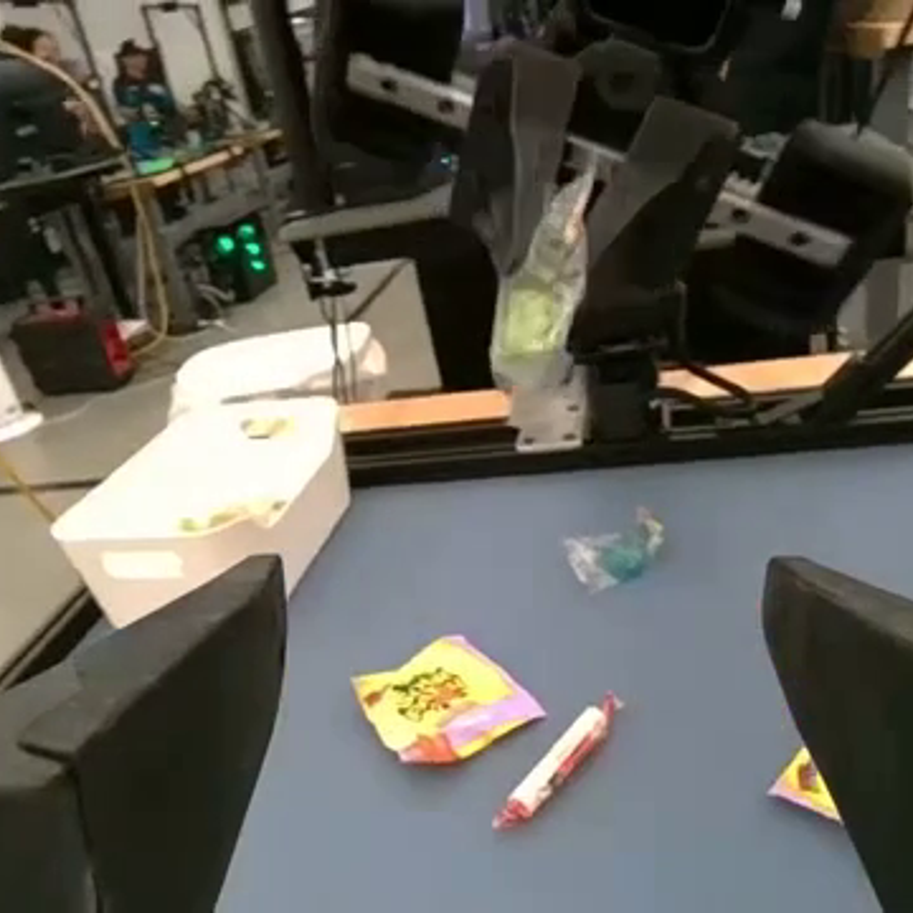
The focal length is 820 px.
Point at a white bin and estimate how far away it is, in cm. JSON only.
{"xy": [229, 493], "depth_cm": 65.3}
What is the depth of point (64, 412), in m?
3.812
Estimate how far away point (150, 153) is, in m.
4.145
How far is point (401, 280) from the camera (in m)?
3.648
